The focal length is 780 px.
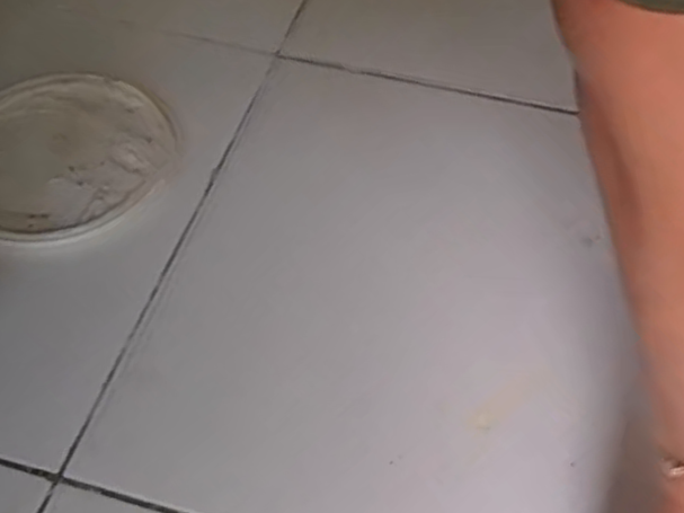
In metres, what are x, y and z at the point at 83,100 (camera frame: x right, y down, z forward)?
(-0.206, -0.125, 0.626)

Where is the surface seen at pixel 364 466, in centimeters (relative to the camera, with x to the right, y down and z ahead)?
(1.3, 12.4, 46.7)

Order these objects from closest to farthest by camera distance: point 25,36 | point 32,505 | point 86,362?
point 32,505, point 86,362, point 25,36

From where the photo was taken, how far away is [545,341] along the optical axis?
1.661 ft

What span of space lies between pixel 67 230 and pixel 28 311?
67 mm

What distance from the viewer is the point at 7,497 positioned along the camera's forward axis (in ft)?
1.489

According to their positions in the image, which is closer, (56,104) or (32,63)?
(56,104)

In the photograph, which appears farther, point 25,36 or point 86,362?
point 25,36

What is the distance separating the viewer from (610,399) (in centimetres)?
48.5

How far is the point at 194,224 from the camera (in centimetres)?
56.8

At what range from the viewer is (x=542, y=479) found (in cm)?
46.5

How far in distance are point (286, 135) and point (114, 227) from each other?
0.156m

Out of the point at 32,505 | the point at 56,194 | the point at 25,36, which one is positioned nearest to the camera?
the point at 32,505

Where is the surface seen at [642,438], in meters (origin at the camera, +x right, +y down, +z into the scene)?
(0.180, 0.109, 0.469)

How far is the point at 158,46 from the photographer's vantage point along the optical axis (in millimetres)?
1335

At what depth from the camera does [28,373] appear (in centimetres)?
49.7

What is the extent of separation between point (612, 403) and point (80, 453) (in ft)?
1.062

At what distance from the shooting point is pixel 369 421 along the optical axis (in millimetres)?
482

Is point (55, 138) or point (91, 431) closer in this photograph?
point (91, 431)

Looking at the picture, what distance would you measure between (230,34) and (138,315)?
3.030 ft

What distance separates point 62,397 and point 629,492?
0.345 m

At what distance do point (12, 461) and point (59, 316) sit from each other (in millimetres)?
98

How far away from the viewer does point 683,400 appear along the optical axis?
0.314 m
